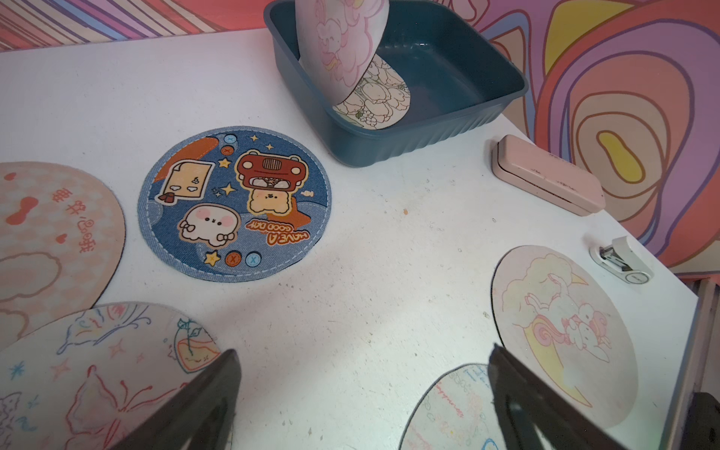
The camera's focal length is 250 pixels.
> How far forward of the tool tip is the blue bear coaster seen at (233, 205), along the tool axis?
It's 173 mm.
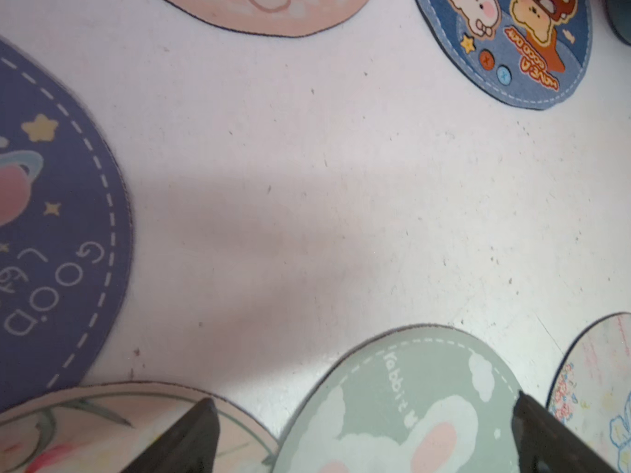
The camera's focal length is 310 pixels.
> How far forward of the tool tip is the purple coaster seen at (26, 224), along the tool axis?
It's 50 mm.
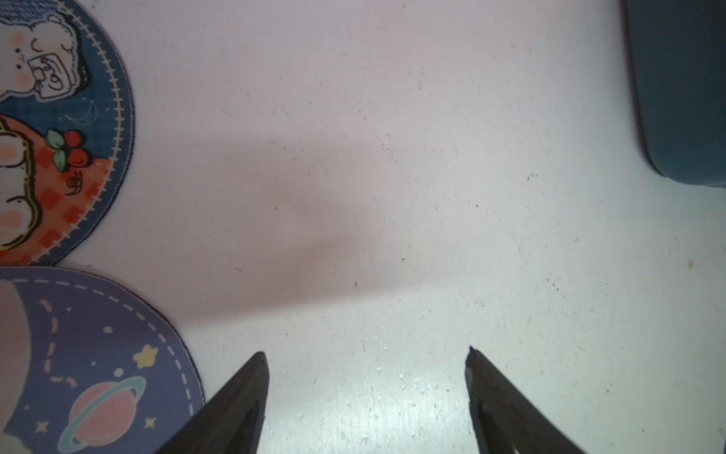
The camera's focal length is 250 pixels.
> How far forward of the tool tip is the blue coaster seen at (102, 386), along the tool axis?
It's 20 mm.
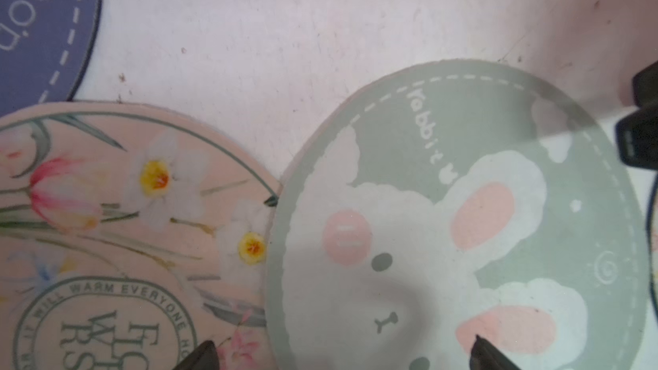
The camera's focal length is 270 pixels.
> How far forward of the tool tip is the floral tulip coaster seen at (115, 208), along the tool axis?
It's 30 mm.
